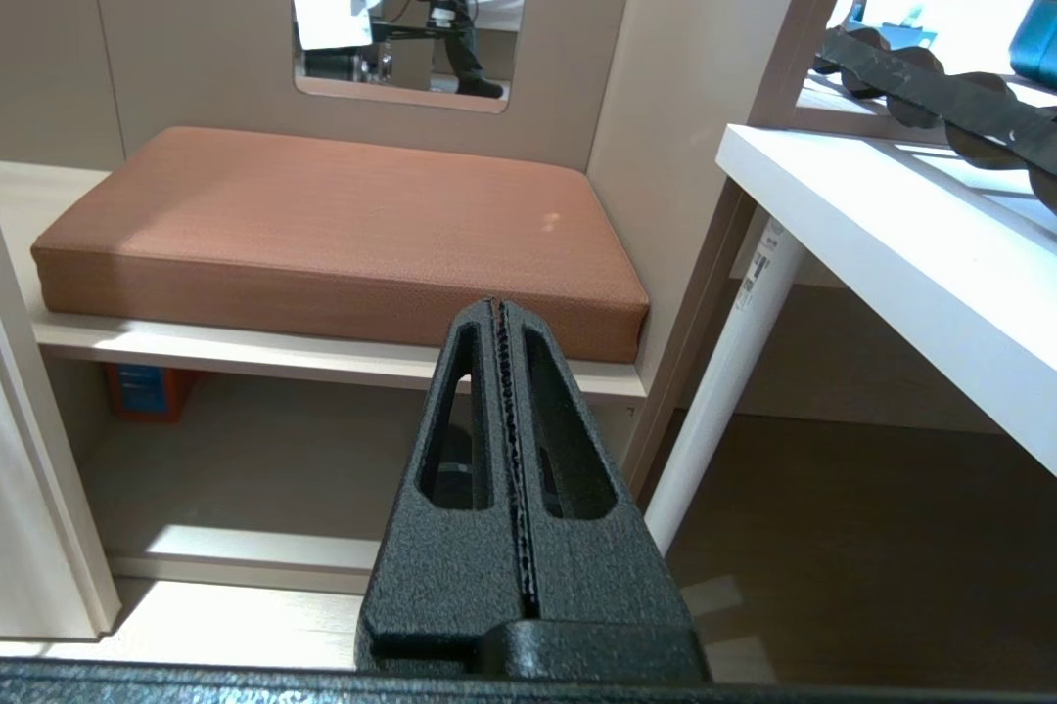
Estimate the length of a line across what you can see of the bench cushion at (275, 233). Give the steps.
True span ≈ 65.7 cm
Edges: (64, 214), (632, 266)
Span in pixels = √((632 - 64)² + (266 - 214)²) = 570 px
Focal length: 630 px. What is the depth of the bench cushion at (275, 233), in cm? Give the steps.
Distance = focal length × true span / span in pixels = 630 × 65.7 / 570 = 72.6 cm
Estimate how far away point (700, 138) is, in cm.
61.6
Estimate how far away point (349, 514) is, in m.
0.961
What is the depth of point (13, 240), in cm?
82.6
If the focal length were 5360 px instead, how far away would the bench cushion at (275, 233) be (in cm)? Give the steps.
Distance = focal length × true span / span in pixels = 5360 × 65.7 / 570 = 617.8 cm
